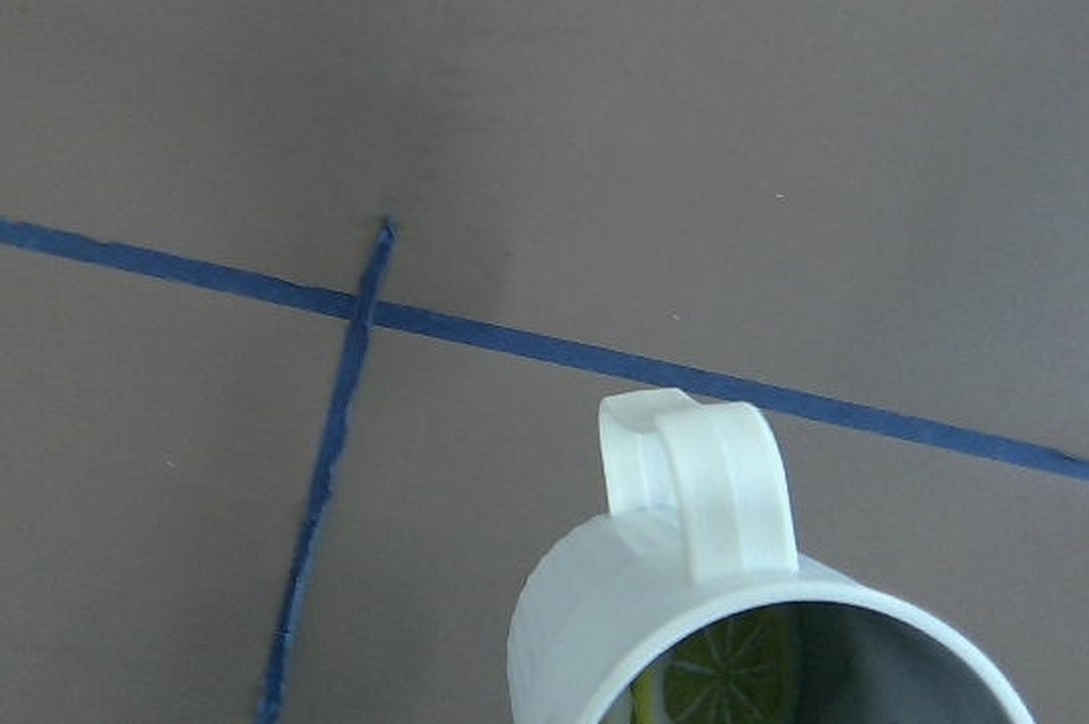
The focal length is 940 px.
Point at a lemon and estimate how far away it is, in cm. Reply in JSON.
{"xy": [717, 692], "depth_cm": 22.0}
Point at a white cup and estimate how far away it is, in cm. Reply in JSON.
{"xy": [906, 712], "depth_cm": 19.5}
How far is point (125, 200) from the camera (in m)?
0.35
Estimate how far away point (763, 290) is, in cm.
36.9
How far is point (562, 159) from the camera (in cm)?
35.8
